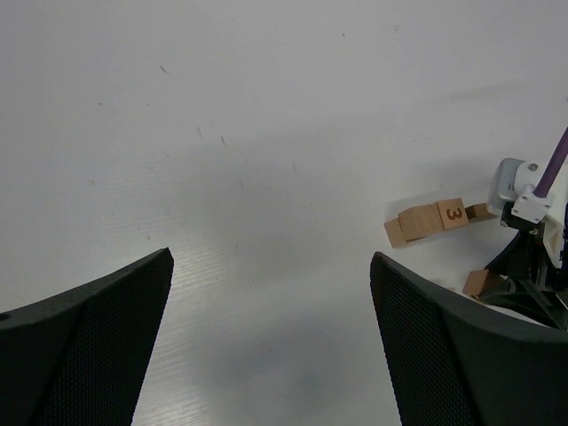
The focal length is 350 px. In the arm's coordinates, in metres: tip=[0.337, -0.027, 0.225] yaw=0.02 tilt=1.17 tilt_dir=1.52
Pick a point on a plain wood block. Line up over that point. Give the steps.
Plain wood block: at (453, 209)
Going straight down, the gripper lands at: (241, 291)
Error right in the picture ≈ 0.210 m
Error up in the picture ≈ 0.084 m
Picture right, in the arm's axes = (cos(yaw), sin(yaw)) = (cos(0.02), sin(0.02)) = (1.000, 0.020)
Picture up, in the arm's axes = (-sin(yaw), cos(yaw)) = (-0.020, 1.000)
Move = error right × picture right + error up × picture up = 0.210 × (1.000, 0.020) + 0.084 × (-0.020, 1.000) = (0.208, 0.088) m
Goal = tip + move = (0.337, -0.027) + (0.208, 0.088) = (0.545, 0.061) m
Length of the move = √(0.208² + 0.088²) = 0.226 m
Lined up before the move (within 0.02 m)? 0.226 ≥ 0.02, so no
